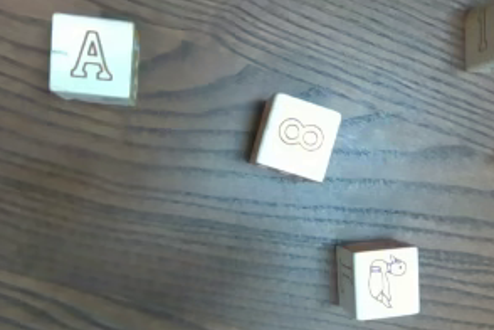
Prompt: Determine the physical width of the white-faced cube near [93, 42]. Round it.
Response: 3 cm

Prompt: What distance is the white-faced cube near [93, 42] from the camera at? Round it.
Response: 21 cm

